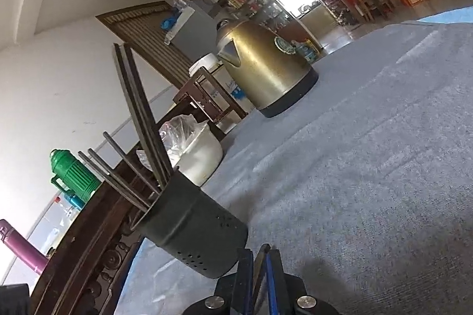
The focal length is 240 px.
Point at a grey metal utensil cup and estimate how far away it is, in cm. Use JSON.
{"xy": [184, 222], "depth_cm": 21.1}
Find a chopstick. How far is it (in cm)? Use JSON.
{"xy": [85, 159], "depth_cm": 25.5}
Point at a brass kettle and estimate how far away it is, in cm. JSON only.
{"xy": [260, 60], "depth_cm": 41.4}
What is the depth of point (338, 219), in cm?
17.4
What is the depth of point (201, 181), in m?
0.54
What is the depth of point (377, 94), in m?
0.24
